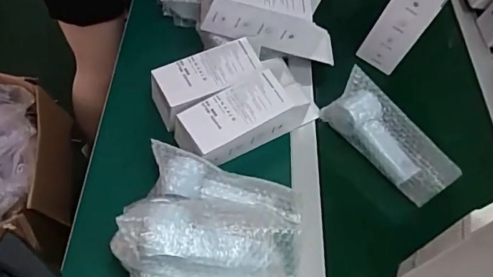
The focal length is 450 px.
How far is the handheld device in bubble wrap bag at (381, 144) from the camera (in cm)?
68.5
